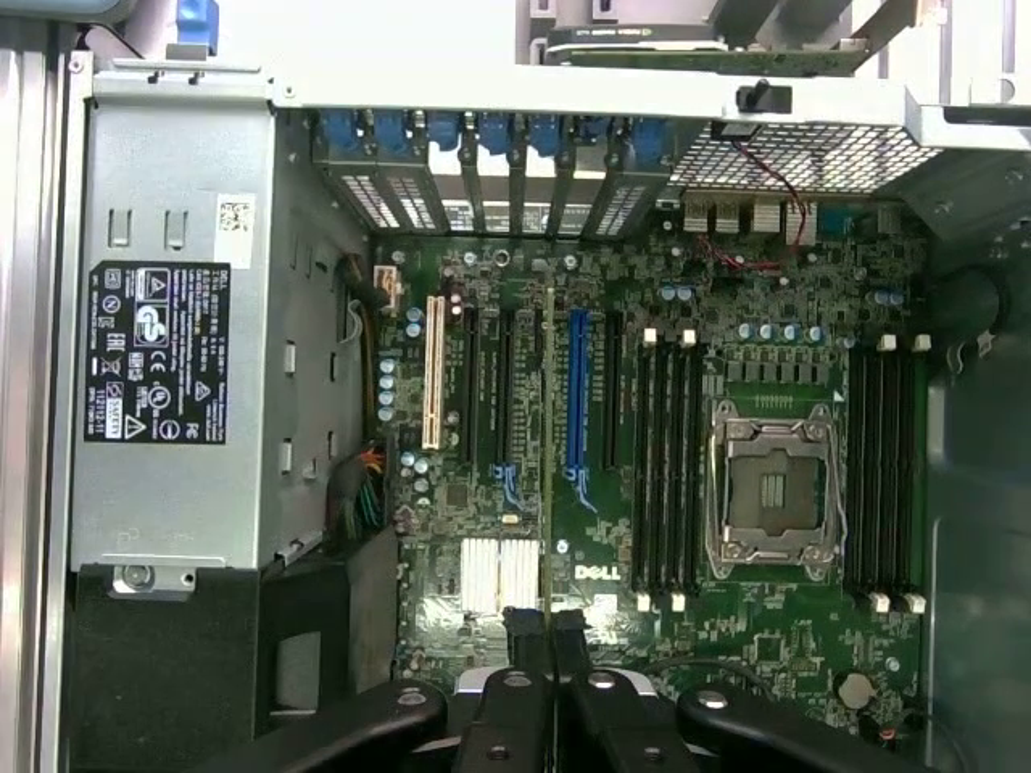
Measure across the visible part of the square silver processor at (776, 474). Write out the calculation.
True size ≈ 8.3 cm
Opposite edges: (773, 564), (778, 419)
Size in pixels = sqrt((778 - 773)^2 + (564 - 419)^2) = 145 px
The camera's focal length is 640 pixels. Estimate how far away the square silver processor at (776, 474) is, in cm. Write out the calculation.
Distance from the camera = focal length * true size / size in pixels = 640 * 8.3 / 145 = 36.6 cm
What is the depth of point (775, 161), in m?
0.293
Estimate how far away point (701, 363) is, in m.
0.362
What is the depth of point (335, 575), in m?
0.247
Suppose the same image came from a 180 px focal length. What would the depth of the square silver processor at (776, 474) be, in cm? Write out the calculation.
Distance from the camera = focal length * true size / size in pixels = 180 * 8.3 / 145 = 10.3 cm
